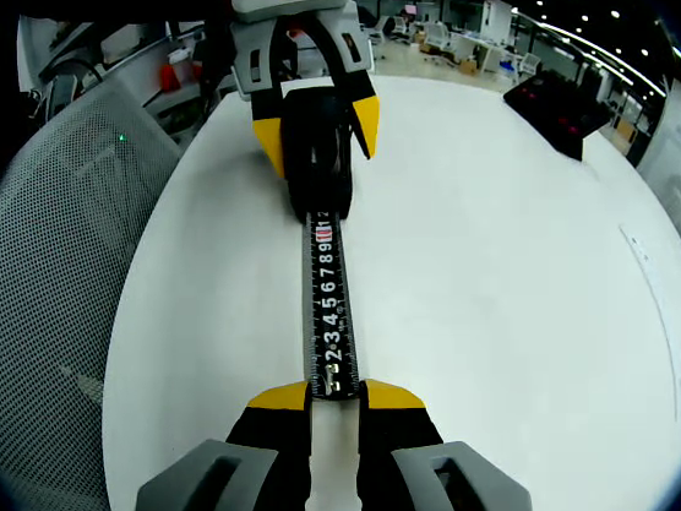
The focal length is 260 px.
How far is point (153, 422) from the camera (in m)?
0.103
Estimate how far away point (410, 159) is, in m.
0.238
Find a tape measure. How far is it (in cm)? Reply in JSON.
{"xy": [334, 380], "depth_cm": 11.2}
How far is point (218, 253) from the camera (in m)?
0.177
